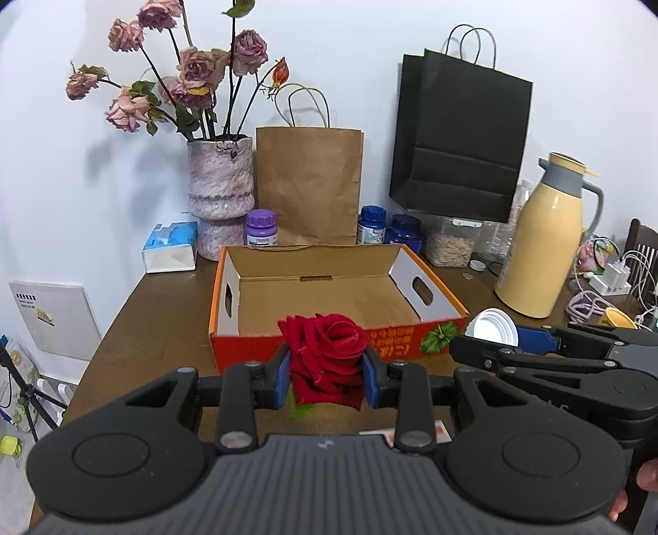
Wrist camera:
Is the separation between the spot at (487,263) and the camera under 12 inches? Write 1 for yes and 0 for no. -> 0
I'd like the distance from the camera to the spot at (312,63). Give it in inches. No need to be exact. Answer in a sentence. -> Relative to the camera, the spot at (312,63) sits at a depth of 20 inches.
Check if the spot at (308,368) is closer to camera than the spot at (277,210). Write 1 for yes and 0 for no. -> 1
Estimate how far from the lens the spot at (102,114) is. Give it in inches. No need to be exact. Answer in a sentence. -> The depth of the spot at (102,114) is 19 inches.
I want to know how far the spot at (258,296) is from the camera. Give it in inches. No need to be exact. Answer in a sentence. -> Looking through the camera, the spot at (258,296) is about 20 inches away.
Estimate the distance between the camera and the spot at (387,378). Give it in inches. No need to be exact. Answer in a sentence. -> Looking through the camera, the spot at (387,378) is about 4 inches away.
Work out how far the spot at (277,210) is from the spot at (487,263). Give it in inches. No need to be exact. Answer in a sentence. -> distance from the spot at (277,210) to the spot at (487,263) is roughly 20 inches
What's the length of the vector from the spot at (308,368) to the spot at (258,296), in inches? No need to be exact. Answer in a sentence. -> As the crow flies, the spot at (308,368) to the spot at (258,296) is 15 inches.
